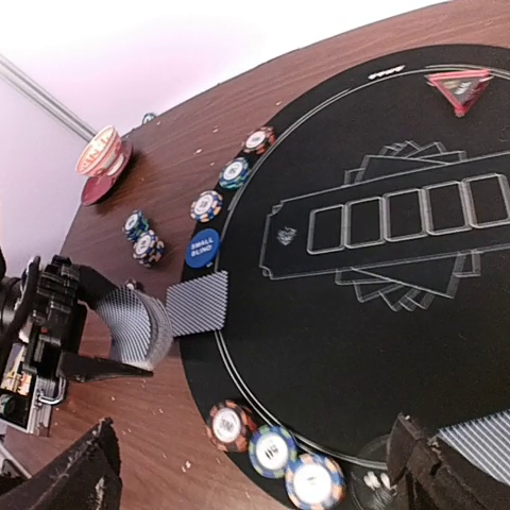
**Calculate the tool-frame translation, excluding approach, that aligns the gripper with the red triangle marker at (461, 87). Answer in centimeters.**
right by 20.3 cm, up by 12.0 cm

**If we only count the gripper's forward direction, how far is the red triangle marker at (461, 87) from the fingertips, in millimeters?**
264 mm

